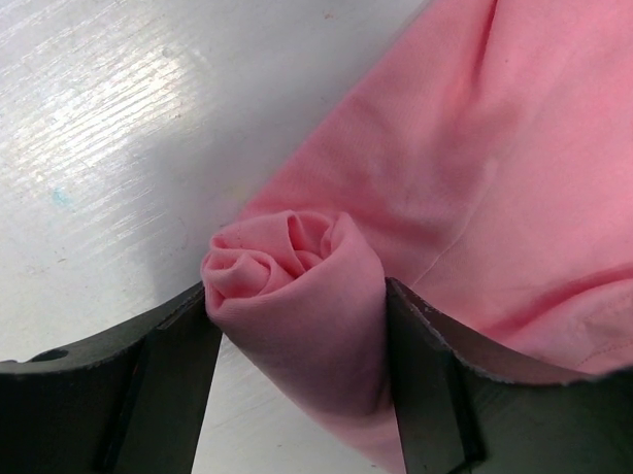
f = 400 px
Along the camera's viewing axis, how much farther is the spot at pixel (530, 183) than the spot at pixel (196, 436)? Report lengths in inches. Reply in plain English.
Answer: Depth difference is 1.5 in.
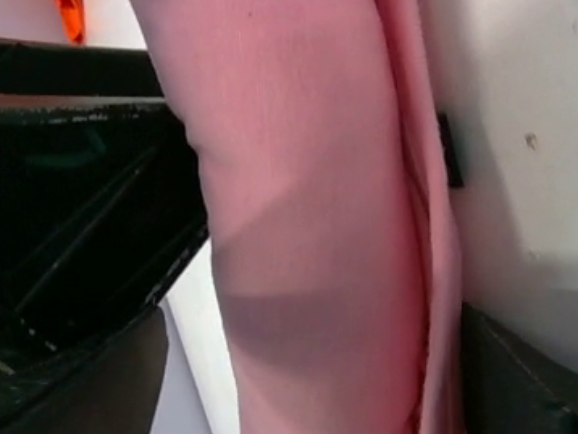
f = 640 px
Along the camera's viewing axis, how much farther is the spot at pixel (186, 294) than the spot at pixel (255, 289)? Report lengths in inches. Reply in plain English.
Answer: Depth difference is 14.3 in.
